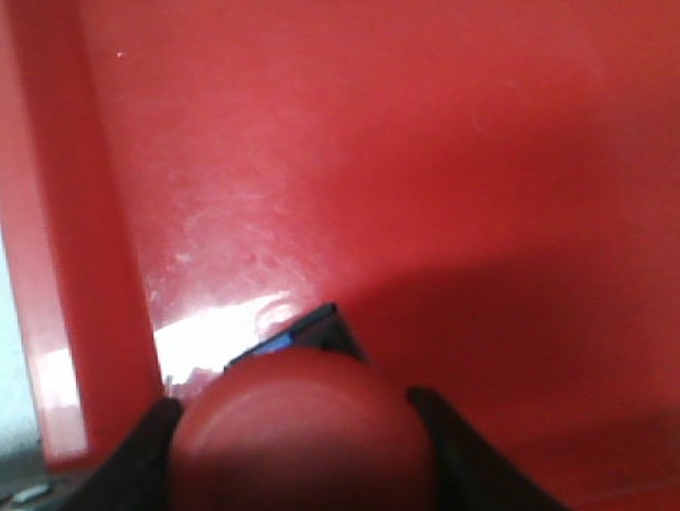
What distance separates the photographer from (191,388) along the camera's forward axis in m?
0.196

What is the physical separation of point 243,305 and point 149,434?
0.107 meters

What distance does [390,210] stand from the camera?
0.199 metres

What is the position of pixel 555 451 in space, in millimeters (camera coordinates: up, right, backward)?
(-53, 58, -194)

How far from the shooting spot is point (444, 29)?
0.659ft

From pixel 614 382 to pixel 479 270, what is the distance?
4.6 cm

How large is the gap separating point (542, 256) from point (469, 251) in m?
0.020

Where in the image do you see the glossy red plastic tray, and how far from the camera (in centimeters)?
[451, 144], 19.9 centimeters

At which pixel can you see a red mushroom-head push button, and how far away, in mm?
(303, 483), 85 mm

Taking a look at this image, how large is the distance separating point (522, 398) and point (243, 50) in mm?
125

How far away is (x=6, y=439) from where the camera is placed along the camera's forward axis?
19.8 cm

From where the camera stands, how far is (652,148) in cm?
19.7

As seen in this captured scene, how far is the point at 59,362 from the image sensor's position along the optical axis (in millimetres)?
168

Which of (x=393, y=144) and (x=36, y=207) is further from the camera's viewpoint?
(x=393, y=144)

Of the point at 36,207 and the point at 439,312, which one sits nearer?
the point at 36,207

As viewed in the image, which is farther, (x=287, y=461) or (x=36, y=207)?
(x=36, y=207)

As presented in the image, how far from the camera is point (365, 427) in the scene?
0.288 feet

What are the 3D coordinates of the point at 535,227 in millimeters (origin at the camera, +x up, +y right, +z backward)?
(8, 54, -197)

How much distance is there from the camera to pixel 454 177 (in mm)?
199
